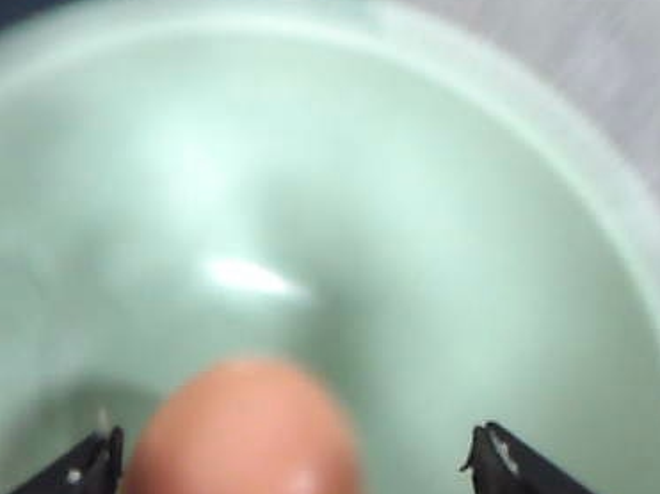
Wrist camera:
Operator: Please determine whether point <582, 336> is closer to the camera than point <602, 123>.
(A) Yes
(B) No
Robot: A
Operator: Between point <602, 123> and point <443, 221>, how far is it?
(A) 0.343 meters
(B) 0.049 meters
(C) 0.094 meters
(D) 0.180 meters
Robot: C
Operator: closer to camera: point <326, 473> or point <219, 47>?
(A) point <219, 47>
(B) point <326, 473>
Robot: B
Operator: Which is nearer in depth, point <632, 187> or point <230, 251>?
(A) point <632, 187>
(B) point <230, 251>
Robot: B
